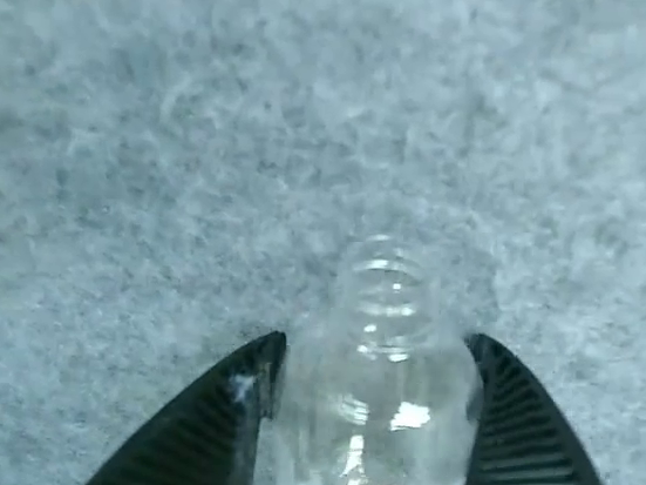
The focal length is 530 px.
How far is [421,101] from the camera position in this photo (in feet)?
0.317

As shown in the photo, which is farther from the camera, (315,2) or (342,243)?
(342,243)

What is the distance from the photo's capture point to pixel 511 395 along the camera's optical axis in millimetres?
98

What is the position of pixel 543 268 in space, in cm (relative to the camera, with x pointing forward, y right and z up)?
(11.0, 4.6, -0.5)

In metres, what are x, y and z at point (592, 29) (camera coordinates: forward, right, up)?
(0.088, 0.045, 0.036)

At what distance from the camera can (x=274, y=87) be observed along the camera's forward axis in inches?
3.89

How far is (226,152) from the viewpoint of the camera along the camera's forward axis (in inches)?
4.17

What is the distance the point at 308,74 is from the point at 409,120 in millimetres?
20

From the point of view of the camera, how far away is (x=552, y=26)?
88mm

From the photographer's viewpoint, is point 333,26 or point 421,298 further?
point 421,298

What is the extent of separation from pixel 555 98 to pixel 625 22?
1.5 cm

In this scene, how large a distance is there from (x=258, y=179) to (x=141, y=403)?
76mm

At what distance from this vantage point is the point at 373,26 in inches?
3.62

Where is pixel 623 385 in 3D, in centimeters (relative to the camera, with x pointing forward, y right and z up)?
(12.2, 7.1, -3.4)

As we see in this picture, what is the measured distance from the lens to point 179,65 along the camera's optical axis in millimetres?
99

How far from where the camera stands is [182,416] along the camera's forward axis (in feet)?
0.312

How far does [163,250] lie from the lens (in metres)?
0.119

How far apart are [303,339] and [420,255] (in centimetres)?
3.3

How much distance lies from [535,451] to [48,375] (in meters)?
0.122

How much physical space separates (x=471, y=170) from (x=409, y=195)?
0.013m
